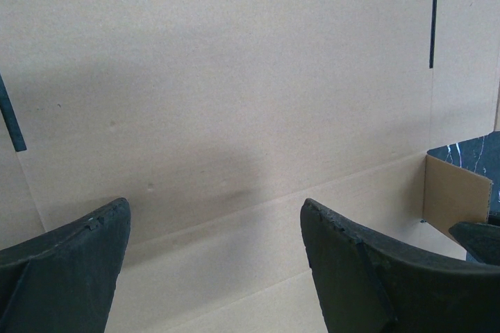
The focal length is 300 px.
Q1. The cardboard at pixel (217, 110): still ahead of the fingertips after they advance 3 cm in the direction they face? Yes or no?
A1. yes

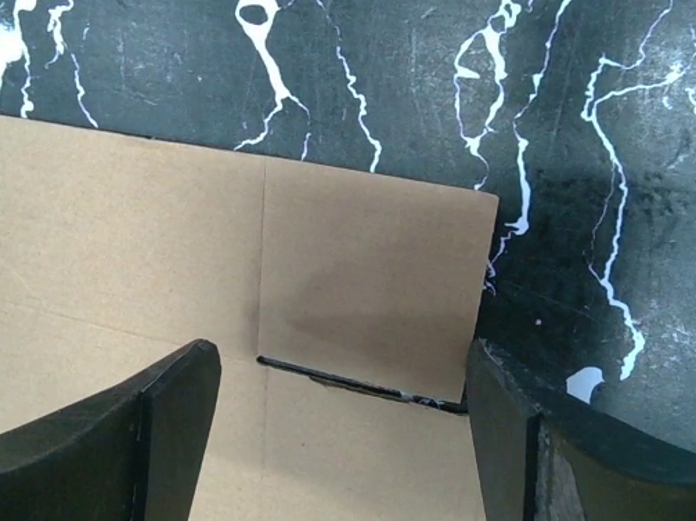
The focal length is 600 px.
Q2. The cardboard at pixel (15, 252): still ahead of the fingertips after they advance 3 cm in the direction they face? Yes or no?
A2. yes

